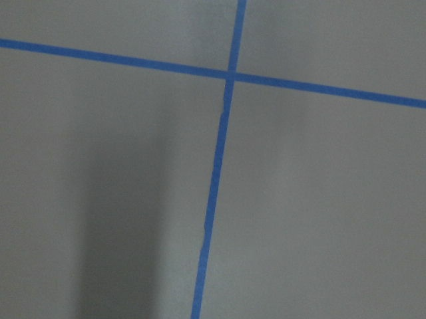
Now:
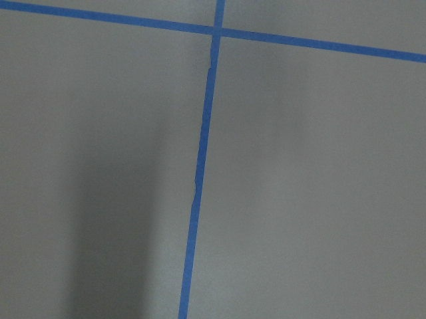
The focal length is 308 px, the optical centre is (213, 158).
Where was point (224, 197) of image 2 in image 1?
[235, 246]
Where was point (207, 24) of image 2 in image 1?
[221, 69]
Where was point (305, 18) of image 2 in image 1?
[321, 64]
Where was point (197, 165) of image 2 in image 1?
[208, 213]
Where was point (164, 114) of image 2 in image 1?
[175, 160]
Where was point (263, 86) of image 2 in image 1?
[277, 132]
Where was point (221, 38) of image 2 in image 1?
[235, 82]
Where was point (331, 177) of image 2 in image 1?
[345, 227]
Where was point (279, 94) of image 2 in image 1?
[293, 141]
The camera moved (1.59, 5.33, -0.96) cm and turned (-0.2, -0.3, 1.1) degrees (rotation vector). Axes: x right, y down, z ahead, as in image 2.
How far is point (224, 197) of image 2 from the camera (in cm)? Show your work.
Match in image 1: (235, 246)
Lens distortion: small
Corrected for the turn = (235, 246) rotated by (0.2, 0.3, -1.1) degrees = (238, 244)
Disparity in y = 244 - 197 = 47 px
Pixels from centre = 244 - 158 = 86 px
Depth = (focal length * move down - pixels from centre * move ahead) / disparity = (308 * 5.33 - 86 * (-0.96)) / 47 = (1641.64 - (-82.56)) / 47 = 1724.2 / 47 = 36.7 cm
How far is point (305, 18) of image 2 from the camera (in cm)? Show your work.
Match in image 1: (321, 64)
Lens distortion: small
Corrected for the turn = (321, 64) rotated by (0.2, 0.3, -1.1) degrees = (321, 61)
Disparity in y = 61 - 18 = 43 px
Pixels from centre = 61 - 158 = -97 px
Depth = (focal length * move down - pixels from centre * move ahead) / disparity = (308 * 5.33 - (-97) * (-0.96)) / 43 = (1641.64 - 93.12) / 43 = 1548.52 / 43 = 36.0 cm
